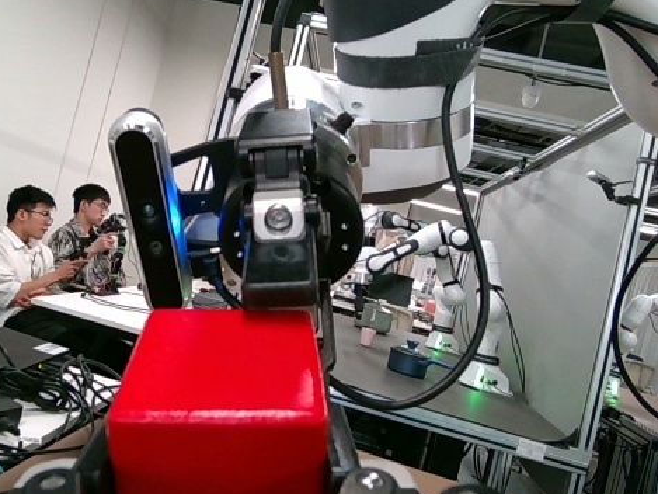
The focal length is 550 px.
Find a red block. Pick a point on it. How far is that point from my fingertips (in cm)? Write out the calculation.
Where the fingertips would meet: at (225, 432), depth: about 16.4 cm
Red block: at (216, 423), depth: about 11.5 cm
Forward = object depth - fingertip depth = 11.5 - 16.4 = -4.9 cm
Right of the fingertips: about 0.1 cm
Down from the fingertips: about -2.1 cm
Total distance = sqrt(forward^2 + right^2 + down^2) = sqrt((-4.9)^2 + 0.1^2 + (-2.1)^2) = 5.3 cm
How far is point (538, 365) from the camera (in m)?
2.34
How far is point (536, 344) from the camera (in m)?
2.44
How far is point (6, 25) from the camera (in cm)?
312.9
